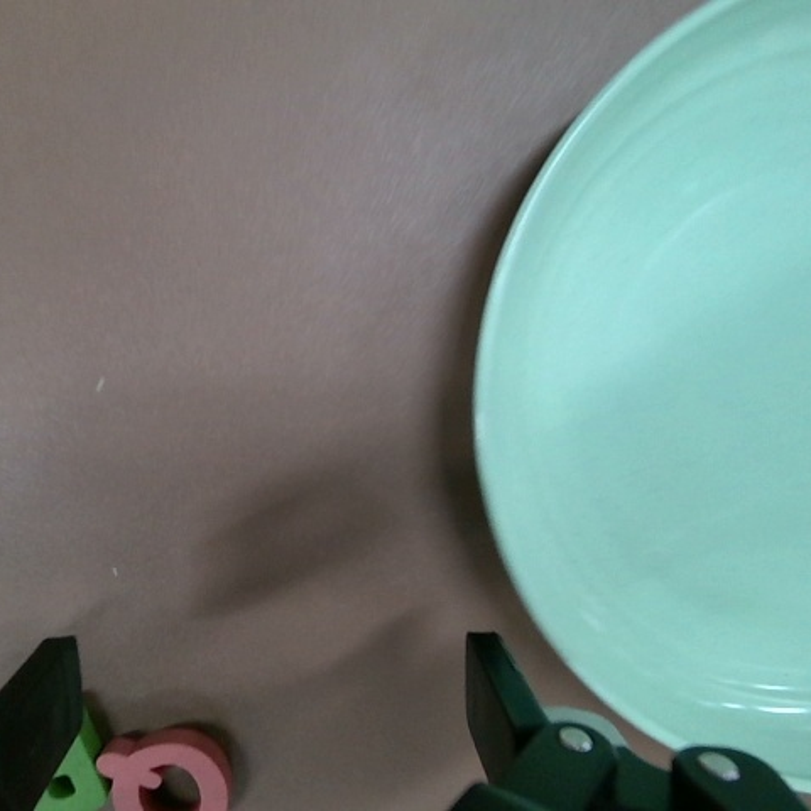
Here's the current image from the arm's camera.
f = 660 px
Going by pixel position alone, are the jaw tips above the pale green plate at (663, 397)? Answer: no
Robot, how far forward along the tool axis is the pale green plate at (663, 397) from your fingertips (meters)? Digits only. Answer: 0.013
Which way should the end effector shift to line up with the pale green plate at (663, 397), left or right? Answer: right
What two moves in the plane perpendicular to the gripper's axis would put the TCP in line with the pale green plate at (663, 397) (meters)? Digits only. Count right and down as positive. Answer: [0.102, -0.061]
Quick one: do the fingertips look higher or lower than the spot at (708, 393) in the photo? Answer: lower
